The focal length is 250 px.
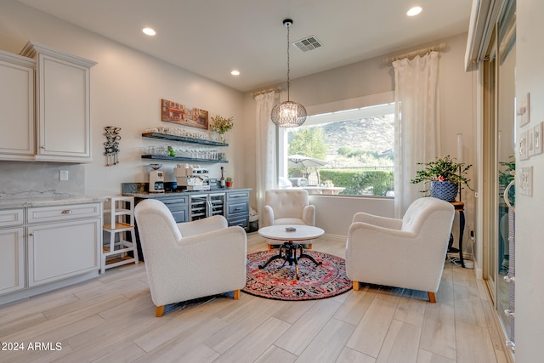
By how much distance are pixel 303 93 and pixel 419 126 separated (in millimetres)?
2137

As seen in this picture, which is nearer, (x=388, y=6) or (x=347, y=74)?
(x=388, y=6)

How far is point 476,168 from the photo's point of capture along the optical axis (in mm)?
3262

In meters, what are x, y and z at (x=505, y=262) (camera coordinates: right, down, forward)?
(1.71, 0.59, 1.84)

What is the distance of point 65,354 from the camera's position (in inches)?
63.8

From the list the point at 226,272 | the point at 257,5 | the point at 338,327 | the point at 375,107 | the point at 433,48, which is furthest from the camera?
the point at 375,107

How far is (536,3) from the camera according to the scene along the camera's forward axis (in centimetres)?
87

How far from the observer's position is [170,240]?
2.01 metres

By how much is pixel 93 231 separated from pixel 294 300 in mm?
2323

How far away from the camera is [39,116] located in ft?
8.57

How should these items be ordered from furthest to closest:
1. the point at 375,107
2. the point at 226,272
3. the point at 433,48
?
the point at 375,107 > the point at 433,48 > the point at 226,272

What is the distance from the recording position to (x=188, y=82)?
4.54 m

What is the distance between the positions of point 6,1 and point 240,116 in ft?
12.0

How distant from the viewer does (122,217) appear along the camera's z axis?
3.62 meters

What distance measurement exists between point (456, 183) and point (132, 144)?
4436mm

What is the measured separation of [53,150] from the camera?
272 centimetres

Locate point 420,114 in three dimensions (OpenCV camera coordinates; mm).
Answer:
(2122, -961, 3596)

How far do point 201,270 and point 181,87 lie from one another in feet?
11.4

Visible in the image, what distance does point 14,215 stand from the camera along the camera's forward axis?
2275 millimetres

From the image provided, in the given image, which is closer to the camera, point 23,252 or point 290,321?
point 290,321

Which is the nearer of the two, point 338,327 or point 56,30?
point 338,327

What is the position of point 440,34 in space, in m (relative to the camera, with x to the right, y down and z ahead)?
(2.32, -2.02, 3.45)

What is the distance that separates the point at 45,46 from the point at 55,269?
2.28 m
